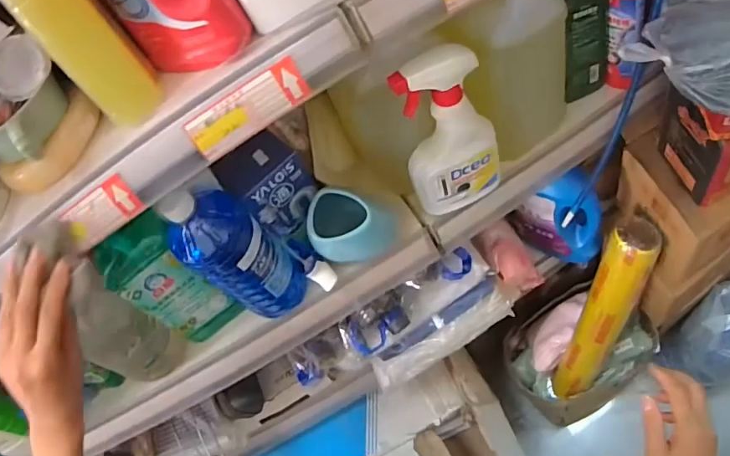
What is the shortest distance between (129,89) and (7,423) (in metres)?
0.53

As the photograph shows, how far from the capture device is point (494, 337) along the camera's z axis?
1.40 m

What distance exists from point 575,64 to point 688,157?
0.25m

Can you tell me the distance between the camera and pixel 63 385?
1.139 ft

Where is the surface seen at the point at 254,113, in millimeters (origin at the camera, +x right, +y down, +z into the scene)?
(-82, -86, 374)

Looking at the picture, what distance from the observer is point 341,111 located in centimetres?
67.8

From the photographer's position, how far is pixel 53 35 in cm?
28.9

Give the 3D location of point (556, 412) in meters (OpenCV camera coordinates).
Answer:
(0.471, 0.442, 1.130)

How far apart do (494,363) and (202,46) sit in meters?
1.30

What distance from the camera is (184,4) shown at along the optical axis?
0.32m

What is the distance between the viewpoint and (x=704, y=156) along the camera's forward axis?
2.032 feet

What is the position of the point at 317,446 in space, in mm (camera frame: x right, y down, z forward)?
(-90, 454, 999)

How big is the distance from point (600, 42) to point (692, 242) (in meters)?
0.36

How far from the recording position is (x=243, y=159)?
579 millimetres

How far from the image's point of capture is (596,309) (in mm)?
881

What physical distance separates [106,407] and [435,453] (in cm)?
62.7

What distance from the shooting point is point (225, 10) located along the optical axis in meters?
0.33
